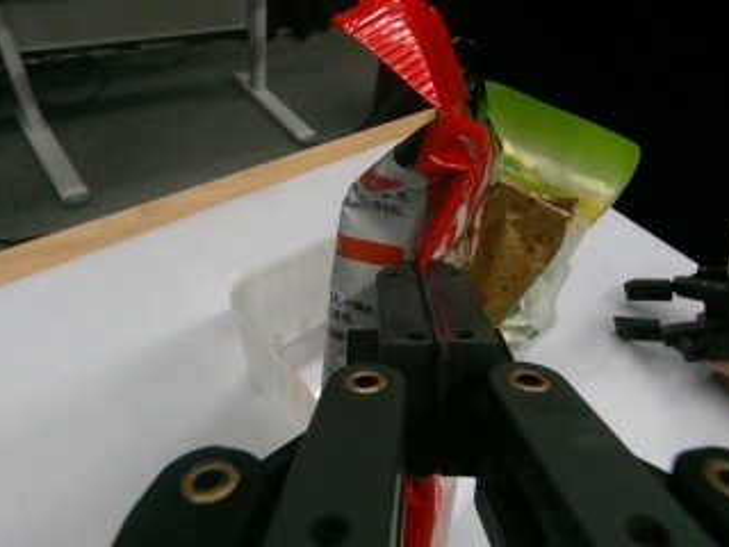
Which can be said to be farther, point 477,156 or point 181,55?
point 181,55

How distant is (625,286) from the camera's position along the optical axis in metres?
0.481

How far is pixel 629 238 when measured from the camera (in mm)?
571

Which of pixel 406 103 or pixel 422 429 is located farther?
pixel 406 103

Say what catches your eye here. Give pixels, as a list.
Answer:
- clear plastic tray (279, 324)

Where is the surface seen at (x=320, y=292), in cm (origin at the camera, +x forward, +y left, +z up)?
(39.4, 3.5, -1.5)

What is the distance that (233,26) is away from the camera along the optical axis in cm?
173.2

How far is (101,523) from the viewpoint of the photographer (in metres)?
0.295

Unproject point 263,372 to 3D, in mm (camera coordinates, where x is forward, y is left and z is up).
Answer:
(334, 68, -67)

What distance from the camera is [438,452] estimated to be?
8.3 centimetres

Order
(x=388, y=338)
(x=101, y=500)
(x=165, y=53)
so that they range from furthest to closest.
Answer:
(x=165, y=53), (x=101, y=500), (x=388, y=338)

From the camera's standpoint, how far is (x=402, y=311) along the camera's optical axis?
9.0cm

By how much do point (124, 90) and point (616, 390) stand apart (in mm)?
1918

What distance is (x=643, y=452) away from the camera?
0.386 m

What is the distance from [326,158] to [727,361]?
453mm

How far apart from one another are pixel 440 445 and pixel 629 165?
318 millimetres

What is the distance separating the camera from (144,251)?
439 millimetres

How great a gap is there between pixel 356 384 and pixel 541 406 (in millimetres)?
26
